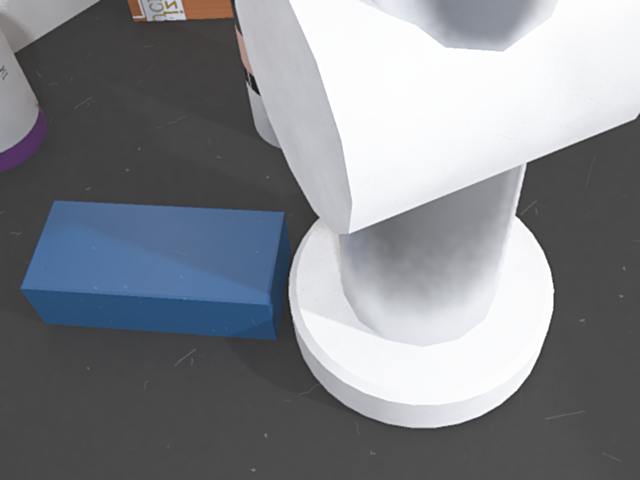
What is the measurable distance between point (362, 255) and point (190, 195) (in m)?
0.176

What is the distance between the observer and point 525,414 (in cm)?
37.2

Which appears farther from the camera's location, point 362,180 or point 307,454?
point 307,454

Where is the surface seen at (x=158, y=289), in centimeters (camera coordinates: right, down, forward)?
(-7.9, 2.4, 38.1)

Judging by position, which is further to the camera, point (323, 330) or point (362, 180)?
point (323, 330)

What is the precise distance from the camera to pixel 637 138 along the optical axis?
46.4cm

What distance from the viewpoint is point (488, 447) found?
0.364m

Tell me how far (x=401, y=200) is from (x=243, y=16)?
0.089 m

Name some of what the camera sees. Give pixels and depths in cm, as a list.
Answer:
- block [161, 269]: 38.8 cm

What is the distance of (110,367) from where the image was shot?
1.319ft

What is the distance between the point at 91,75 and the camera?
529mm

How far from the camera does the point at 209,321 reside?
0.394 metres

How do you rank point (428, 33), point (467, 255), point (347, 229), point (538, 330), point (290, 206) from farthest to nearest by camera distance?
point (290, 206) > point (538, 330) > point (467, 255) > point (347, 229) > point (428, 33)

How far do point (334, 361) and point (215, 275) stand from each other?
7.4 centimetres

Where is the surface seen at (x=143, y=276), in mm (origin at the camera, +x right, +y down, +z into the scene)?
(-87, 18, 386)

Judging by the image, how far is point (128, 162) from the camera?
18.96 inches

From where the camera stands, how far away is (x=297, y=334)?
384 mm

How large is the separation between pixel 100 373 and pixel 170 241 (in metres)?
0.077
